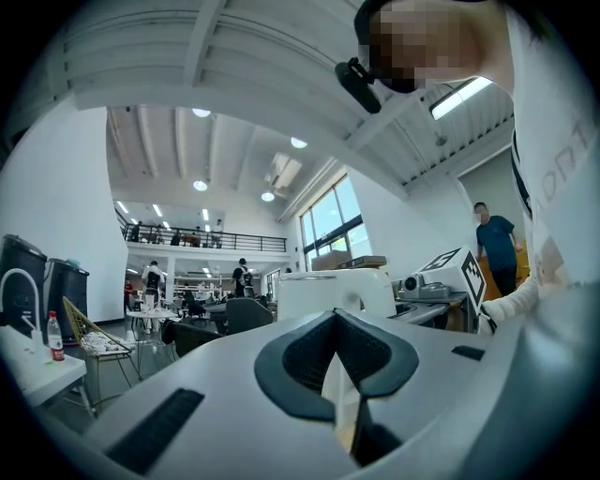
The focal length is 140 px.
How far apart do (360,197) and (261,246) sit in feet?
15.37

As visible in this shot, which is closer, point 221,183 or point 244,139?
point 244,139

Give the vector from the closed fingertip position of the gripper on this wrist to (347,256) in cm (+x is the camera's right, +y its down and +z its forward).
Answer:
(98.7, 30.8, 285.7)

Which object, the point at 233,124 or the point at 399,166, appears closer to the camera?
the point at 399,166

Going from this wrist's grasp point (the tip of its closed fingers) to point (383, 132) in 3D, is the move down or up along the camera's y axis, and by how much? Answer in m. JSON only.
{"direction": "up", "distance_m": 1.537}

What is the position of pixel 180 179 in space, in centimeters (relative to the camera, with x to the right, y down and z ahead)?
(-556.4, -278.1, 505.2)

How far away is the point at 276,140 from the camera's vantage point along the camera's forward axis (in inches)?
166.89

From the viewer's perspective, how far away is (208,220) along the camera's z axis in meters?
6.21

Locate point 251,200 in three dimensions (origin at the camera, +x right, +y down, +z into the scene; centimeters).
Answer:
(-250.4, -200.4, 678.1)

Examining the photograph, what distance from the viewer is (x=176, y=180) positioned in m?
4.95

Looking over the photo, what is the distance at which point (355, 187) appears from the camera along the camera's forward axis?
12.762ft

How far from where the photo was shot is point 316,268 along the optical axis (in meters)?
3.06

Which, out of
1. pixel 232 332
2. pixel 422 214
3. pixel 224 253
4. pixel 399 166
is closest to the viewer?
pixel 232 332

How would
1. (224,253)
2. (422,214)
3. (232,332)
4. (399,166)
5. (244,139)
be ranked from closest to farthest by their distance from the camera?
(232,332) < (399,166) < (422,214) < (244,139) < (224,253)

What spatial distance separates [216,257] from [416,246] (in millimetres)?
6440

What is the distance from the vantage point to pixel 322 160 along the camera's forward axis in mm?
4671

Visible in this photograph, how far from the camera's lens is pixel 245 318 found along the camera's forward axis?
42.49 inches

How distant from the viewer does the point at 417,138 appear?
1.51 meters

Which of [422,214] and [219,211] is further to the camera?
[219,211]

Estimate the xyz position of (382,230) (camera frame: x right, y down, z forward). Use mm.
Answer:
(1992, -235, 3173)

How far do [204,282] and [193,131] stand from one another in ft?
18.80

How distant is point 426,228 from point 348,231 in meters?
2.41

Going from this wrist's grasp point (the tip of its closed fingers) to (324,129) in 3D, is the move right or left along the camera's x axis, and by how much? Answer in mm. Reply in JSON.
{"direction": "right", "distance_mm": 274}

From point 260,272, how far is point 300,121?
278.29 inches

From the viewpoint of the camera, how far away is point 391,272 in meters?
2.90

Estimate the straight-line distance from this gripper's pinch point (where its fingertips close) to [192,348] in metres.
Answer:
1.06

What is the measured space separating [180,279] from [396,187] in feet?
25.26
